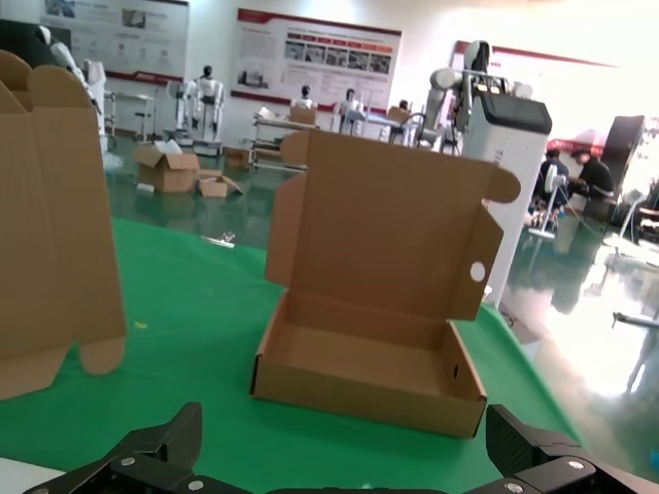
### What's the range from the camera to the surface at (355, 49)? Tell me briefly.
Somewhere near 18.4 ft.

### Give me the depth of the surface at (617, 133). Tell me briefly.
Estimated at 18.4 ft.

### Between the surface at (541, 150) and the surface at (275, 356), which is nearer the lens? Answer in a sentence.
The surface at (275, 356) is closer to the camera.

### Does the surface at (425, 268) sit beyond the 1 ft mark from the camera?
yes

